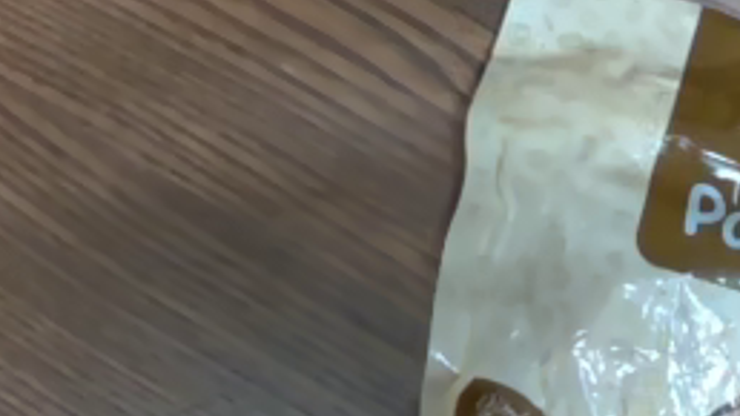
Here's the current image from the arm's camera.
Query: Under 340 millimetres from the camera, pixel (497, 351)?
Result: yes
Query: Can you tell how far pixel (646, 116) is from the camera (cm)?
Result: roughly 20.2 centimetres
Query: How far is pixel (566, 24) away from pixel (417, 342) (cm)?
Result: roughly 8.6 centimetres
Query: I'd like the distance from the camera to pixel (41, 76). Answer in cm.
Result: roughly 24.5 centimetres
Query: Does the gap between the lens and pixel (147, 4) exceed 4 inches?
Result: yes
